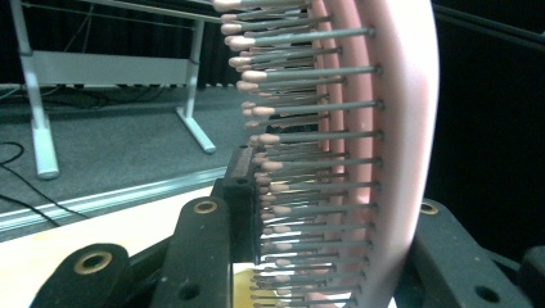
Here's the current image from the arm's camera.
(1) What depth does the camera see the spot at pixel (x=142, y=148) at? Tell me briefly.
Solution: The depth is 1.46 m.
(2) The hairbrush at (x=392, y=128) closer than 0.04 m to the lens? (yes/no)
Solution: no
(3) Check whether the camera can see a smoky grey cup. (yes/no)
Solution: no
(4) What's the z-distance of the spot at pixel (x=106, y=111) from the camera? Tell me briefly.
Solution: The camera is 1.64 m from the spot at pixel (x=106, y=111).
